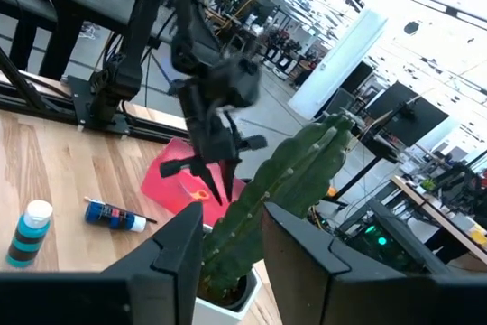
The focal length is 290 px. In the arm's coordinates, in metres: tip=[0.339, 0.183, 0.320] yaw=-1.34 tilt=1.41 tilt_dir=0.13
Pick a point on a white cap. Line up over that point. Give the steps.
White cap: pixel (39, 208)
Spot straight below the gripper: below the picture
Gap right in the picture ≈ -0.103 m
Gap up in the picture ≈ 0.186 m
Picture right, in the arm's axes = (cos(yaw), sin(yaw)) = (cos(-1.34), sin(-1.34)) = (0.229, -0.973)
Picture up, in the arm's axes = (-sin(yaw), cos(yaw)) = (0.973, 0.229)
Move = gap right × picture right + gap up × picture up = -0.103 × (0.229, -0.973) + 0.186 × (0.973, 0.229) = (0.157, 0.143) m
Target = tip + move = (0.339, 0.183) + (0.157, 0.143) = (0.496, 0.326) m
Length of the move = √(0.157² + 0.143²) = 0.212 m
Lined up already (within 0.02 m)? 0.212 ≥ 0.02, so no
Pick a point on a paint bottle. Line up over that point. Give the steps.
Paint bottle: pixel (33, 226)
Spot straight below the gripper: below the picture
Gap right in the picture ≈ -0.100 m
Gap up in the picture ≈ 0.174 m
Picture right, in the arm's axes = (cos(yaw), sin(yaw)) = (cos(-1.34), sin(-1.34)) = (0.229, -0.973)
Picture up, in the arm's axes = (-sin(yaw), cos(yaw)) = (0.973, 0.229)
Move = gap right × picture right + gap up × picture up = -0.100 × (0.229, -0.973) + 0.174 × (0.973, 0.229) = (0.146, 0.137) m
Target = tip + move = (0.339, 0.183) + (0.146, 0.137) = (0.485, 0.320) m
Length of the move = √(0.146² + 0.137²) = 0.200 m
Lined up already (within 0.02 m)? 0.200 ≥ 0.02, so no
